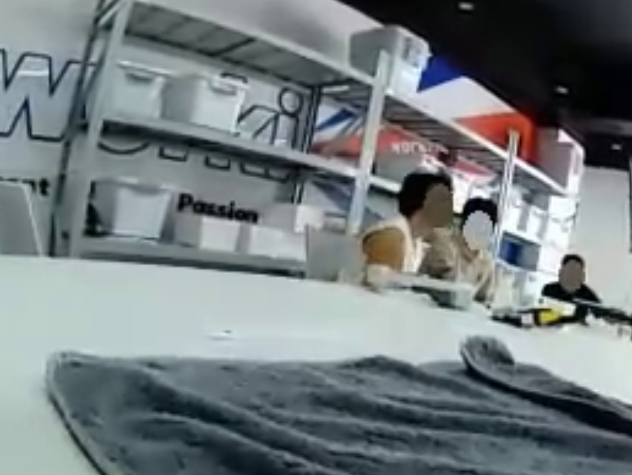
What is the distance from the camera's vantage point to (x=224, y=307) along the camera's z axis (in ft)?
2.420

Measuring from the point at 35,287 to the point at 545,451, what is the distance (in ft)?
2.126

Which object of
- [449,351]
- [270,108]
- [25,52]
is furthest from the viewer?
[270,108]

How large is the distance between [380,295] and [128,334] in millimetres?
897

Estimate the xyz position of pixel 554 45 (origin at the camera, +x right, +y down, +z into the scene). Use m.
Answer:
(1.925, -1.687, 3.768)

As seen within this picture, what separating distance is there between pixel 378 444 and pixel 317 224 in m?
2.535

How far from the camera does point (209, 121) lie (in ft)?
7.270

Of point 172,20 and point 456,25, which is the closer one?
point 172,20

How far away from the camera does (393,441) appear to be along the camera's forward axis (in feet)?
1.013

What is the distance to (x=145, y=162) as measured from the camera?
2.703 meters

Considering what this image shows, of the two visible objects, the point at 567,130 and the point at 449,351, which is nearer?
the point at 449,351

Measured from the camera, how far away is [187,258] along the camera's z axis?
7.599ft

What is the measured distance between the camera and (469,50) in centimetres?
403.5

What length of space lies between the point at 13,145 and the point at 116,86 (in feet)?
2.212

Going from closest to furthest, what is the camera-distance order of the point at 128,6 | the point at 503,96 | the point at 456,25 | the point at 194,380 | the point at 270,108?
the point at 194,380 → the point at 128,6 → the point at 270,108 → the point at 456,25 → the point at 503,96

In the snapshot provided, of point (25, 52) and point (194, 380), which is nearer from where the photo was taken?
point (194, 380)

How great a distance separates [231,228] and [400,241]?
0.905 meters

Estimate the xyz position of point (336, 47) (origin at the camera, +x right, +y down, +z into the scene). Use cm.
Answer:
(14.1, -132.6, 342.1)

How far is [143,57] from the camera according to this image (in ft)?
8.410

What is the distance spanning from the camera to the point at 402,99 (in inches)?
120.80

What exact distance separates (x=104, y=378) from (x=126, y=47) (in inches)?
102.33

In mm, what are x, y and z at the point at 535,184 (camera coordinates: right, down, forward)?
(2083, -583, 4671)

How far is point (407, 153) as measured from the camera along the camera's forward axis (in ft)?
11.285
